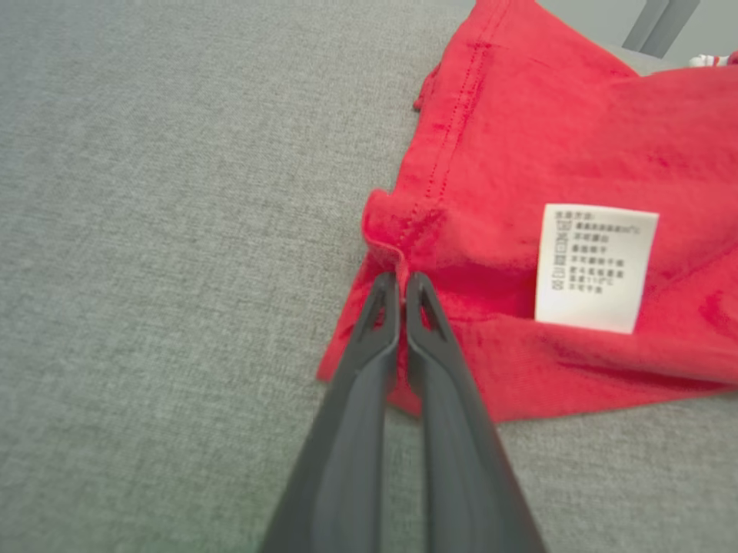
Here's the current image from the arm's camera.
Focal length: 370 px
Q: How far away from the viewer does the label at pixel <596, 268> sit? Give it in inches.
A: 3.9
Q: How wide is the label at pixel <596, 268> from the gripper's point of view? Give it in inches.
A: 1.1
